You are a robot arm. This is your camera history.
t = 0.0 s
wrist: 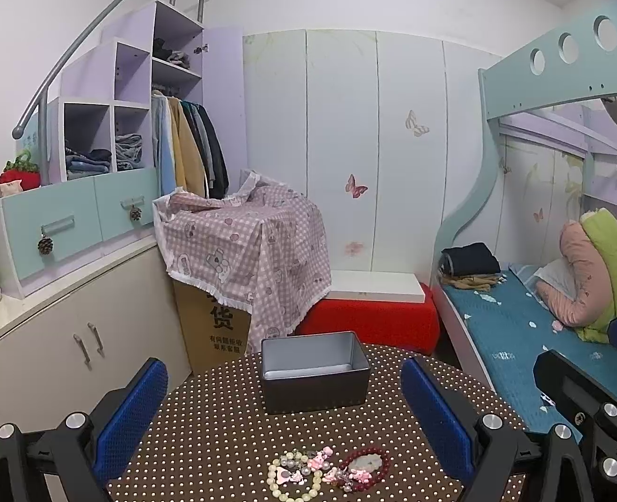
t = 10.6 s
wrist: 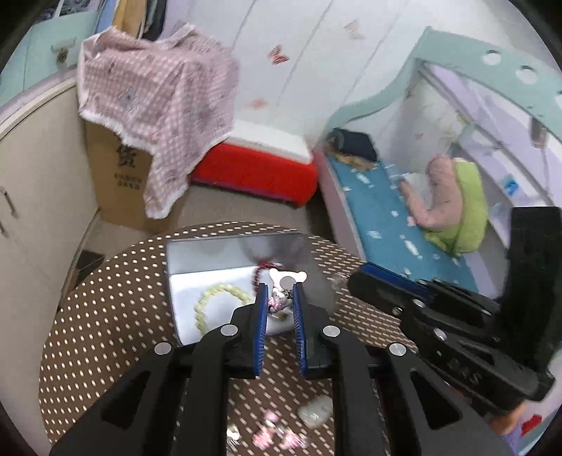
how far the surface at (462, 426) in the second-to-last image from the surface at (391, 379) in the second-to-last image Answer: approx. 396 mm
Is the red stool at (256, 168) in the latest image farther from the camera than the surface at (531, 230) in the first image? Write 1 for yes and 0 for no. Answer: 0
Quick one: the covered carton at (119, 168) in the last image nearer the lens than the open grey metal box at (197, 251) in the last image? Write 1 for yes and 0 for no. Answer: 0
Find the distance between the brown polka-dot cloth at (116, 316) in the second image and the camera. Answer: approx. 162 mm
